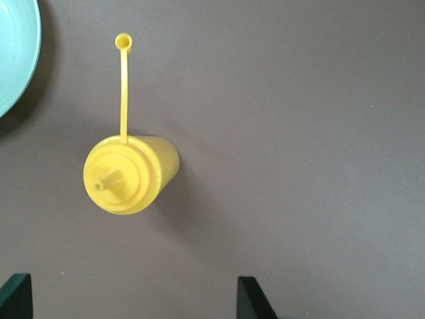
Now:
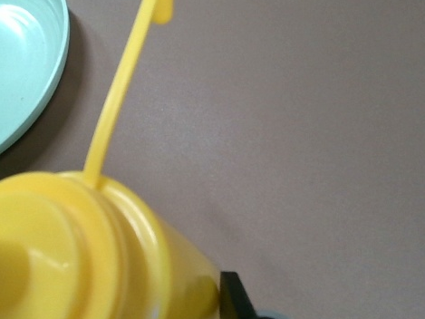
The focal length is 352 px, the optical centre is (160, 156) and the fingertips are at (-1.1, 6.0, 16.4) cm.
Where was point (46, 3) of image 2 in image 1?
out of view
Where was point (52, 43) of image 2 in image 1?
[22, 9]
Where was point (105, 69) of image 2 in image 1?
[69, 23]
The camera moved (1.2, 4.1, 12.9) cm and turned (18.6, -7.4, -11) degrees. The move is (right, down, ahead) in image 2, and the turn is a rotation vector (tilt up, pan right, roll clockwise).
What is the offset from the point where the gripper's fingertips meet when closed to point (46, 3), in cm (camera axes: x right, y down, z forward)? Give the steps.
Match in image 1: out of view, so can't triangulate
Depth by eye: about 27.8 cm
Right of the camera: about -9.1 cm
Down from the camera: about -12.2 cm
From the fingertips = (right, down, depth) - fingertips = (-9.1, -12.2, 27.8) - (-1.1, 6.0, 16.4) = (-8.0, -18.2, 11.4) cm
Would the fingertips close on that exact spot? no
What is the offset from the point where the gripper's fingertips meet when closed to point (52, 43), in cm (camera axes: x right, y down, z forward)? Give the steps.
Match in image 1: (22, 9)
Lens distortion: small
Corrected for the turn = (22, 9) rotated by (-18.6, 7.4, 11) degrees = (98, 117)
Parallax in y = 117 - 43 = 74 px
Pixels from centre = 117 - 156 = -39 px
Depth = (focal length * move down - pixels from centre * move ahead) / parallax = (352 * 4.1 - (-39) * 12.9) / 74 = (1443.2 - (-503.1)) / 74 = 1946.3 / 74 = 26.3 cm
Right of the camera = (x - centre x) * depth / focal length = (52 - 160) * 26.3 / 352 = -8.1 cm
Down from the camera = (y - centre y) * depth / focal length = (43 - 156) * 26.3 / 352 = -8.4 cm
From the fingertips = (right, down, depth) - fingertips = (-8.1, -8.4, 26.3) - (-1.1, 6.0, 16.4) = (-7.0, -14.4, 9.9) cm
Would the fingertips close on that exact spot? no
